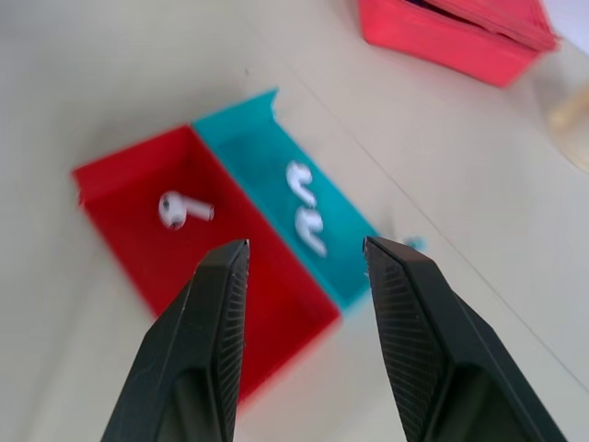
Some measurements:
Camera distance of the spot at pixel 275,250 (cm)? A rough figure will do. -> 23
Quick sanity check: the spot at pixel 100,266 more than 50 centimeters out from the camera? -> no
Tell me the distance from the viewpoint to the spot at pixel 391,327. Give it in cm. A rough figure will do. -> 8
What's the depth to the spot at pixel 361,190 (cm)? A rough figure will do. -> 32
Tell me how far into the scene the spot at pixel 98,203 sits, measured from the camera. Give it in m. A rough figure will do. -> 0.23
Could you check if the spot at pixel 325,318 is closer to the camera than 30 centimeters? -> yes
